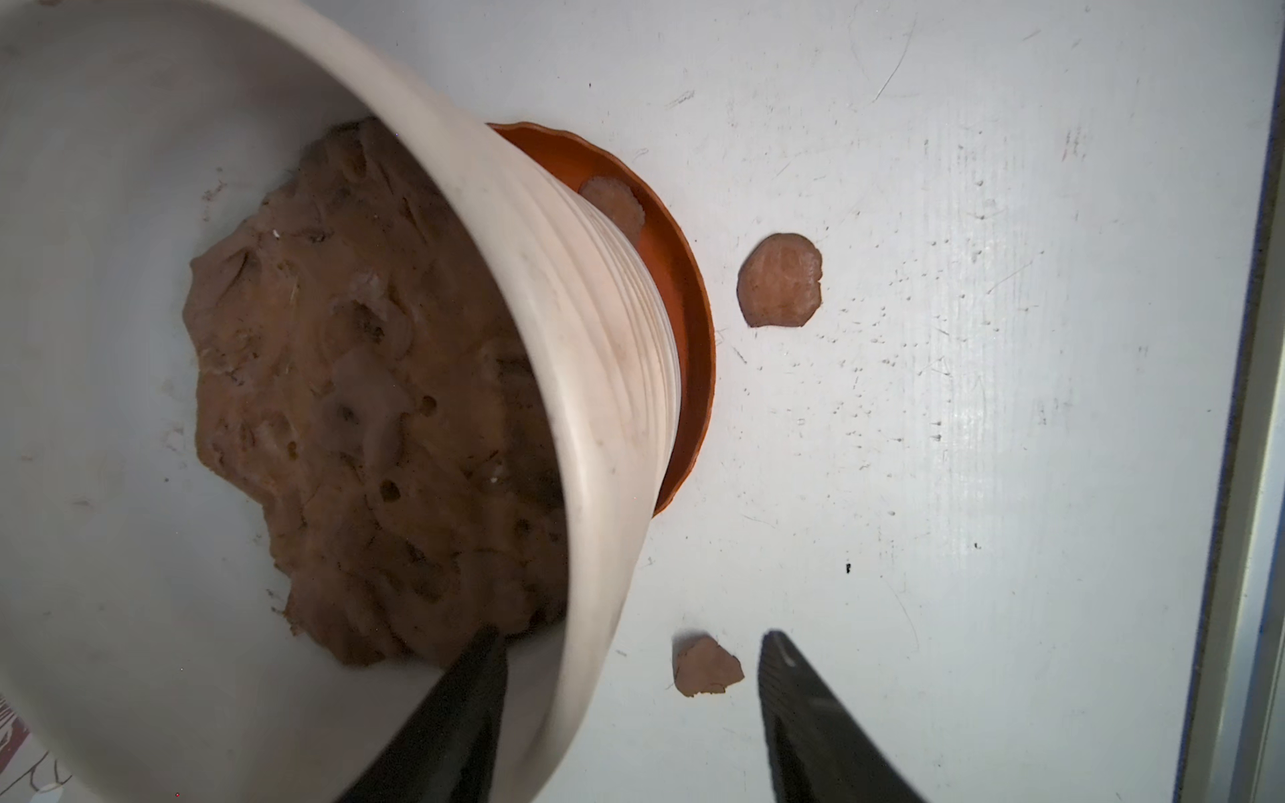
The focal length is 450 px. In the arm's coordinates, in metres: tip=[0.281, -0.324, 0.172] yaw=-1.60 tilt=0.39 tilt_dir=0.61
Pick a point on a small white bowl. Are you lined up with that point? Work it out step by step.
Small white bowl: at (167, 104)
Going straight down, the gripper lands at: (700, 448)
Offset right in the image ≈ -0.131 m
Offset up in the image ≈ 0.117 m
Image right, in the arm's axes = (cos(yaw), sin(yaw)) = (cos(-1.60), sin(-1.60)) = (-0.029, -1.000)
Image up, in the arm's axes = (-sin(yaw), cos(yaw)) = (1.000, -0.029)
Move = offset right × image right + offset up × image up = -0.131 × (-0.029, -1.000) + 0.117 × (1.000, -0.029) = (0.121, 0.128) m
Target = tip + move = (0.281, -0.324) + (0.121, 0.128) = (0.402, -0.196) m
Length of the move = √(0.121² + 0.128²) = 0.176 m
Lined up (within 0.02 m)? 0.176 ≥ 0.02, so no
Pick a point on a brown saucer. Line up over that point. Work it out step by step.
Brown saucer: at (564, 154)
Going straight down, the gripper lands at: (700, 448)
Offset right in the image ≈ -0.071 m
Offset up in the image ≈ 0.139 m
Image right, in the arm's axes = (cos(yaw), sin(yaw)) = (cos(-1.60), sin(-1.60)) = (-0.029, -1.000)
Image up, in the arm's axes = (-sin(yaw), cos(yaw)) = (1.000, -0.029)
Move = offset right × image right + offset up × image up = -0.071 × (-0.029, -1.000) + 0.139 × (1.000, -0.029) = (0.141, 0.067) m
Target = tip + move = (0.281, -0.324) + (0.141, 0.067) = (0.422, -0.257) m
Length of the move = √(0.141² + 0.067²) = 0.156 m
Already lined up (within 0.02 m)? 0.156 ≥ 0.02, so no
